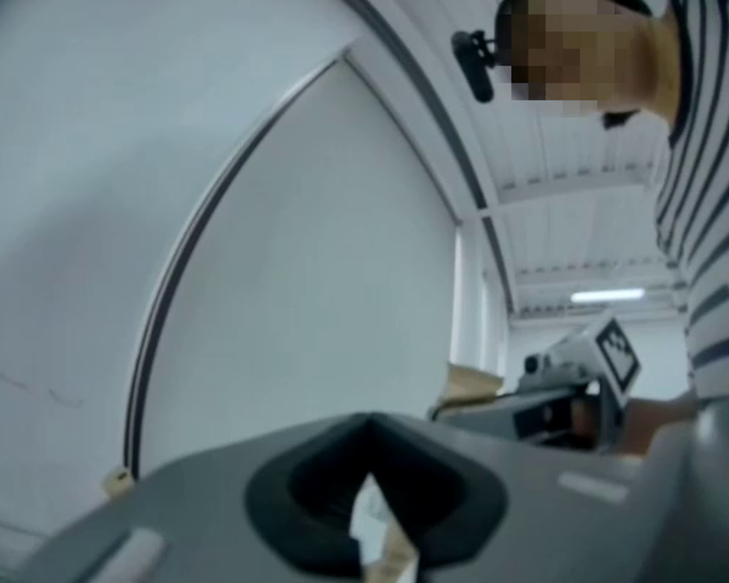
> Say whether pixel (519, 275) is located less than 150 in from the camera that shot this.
Yes
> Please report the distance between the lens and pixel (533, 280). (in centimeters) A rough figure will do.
Roughly 273 cm
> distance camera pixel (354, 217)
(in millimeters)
Roughly 727 mm
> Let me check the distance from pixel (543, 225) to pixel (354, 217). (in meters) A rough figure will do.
Roughly 2.41 m
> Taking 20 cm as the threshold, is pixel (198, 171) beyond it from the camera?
Yes
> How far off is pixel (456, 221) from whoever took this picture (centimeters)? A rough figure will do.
Roughly 178 cm
